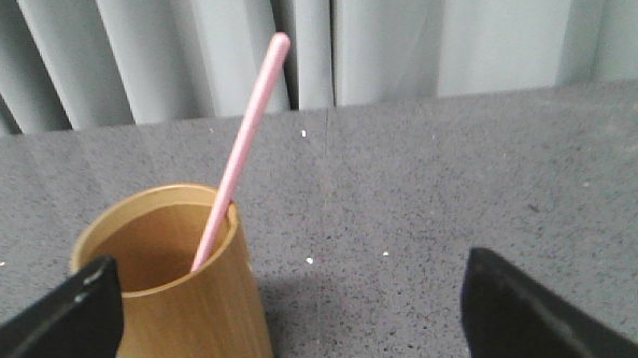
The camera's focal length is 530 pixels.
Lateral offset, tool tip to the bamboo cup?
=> 48 mm to the left
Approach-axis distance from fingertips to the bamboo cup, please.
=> approximately 105 mm
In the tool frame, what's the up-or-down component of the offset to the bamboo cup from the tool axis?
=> 109 mm down
